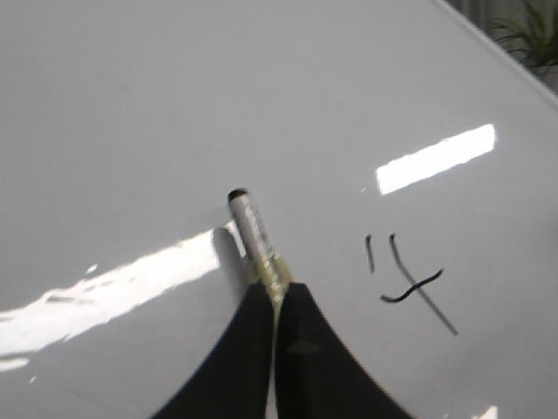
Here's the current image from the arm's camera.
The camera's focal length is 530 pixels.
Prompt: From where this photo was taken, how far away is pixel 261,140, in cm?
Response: Approx. 37.8 cm.

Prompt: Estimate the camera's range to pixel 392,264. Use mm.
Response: Approx. 344 mm.

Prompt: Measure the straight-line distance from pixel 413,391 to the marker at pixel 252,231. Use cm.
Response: Approx. 12.2 cm.

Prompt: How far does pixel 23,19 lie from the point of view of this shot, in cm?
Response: Approx. 37.5 cm.

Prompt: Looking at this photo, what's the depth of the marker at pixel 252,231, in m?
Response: Approx. 0.310 m.

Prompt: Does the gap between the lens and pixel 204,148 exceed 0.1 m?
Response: Yes.

